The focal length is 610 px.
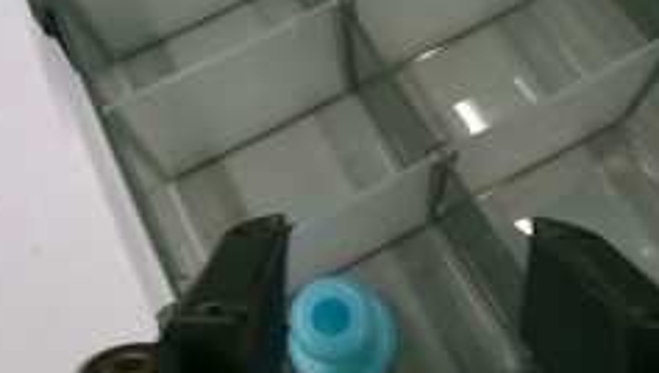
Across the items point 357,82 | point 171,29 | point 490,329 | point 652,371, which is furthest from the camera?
point 171,29

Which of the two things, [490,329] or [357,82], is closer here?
[490,329]

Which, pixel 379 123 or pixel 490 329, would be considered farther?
pixel 379 123

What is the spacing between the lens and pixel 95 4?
17.7 centimetres

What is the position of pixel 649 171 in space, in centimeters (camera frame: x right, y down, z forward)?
(9.0, -0.4, 16.7)

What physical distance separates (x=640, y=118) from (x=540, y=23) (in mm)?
42

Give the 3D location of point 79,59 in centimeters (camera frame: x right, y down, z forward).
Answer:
(-6.1, -3.1, 15.2)

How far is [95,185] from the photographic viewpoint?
185 mm

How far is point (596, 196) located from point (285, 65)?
9.3 cm

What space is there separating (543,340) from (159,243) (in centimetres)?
7.2

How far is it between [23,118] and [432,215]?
0.134 metres

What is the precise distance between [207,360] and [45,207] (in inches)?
5.40

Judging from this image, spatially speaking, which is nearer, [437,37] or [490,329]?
[490,329]

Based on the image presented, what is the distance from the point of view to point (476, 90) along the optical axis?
18.2 cm

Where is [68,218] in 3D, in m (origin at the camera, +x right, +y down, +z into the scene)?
(-0.078, 0.010, 0.181)

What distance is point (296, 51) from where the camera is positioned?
15.8 cm

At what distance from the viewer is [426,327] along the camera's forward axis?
15.6 cm

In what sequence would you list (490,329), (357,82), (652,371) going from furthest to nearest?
1. (357,82)
2. (490,329)
3. (652,371)

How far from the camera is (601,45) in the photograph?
0.182 meters

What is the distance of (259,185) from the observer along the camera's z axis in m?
0.178

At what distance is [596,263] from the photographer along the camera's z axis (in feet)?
0.261

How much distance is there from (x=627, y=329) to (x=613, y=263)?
0.053ft

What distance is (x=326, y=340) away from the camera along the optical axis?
122 mm
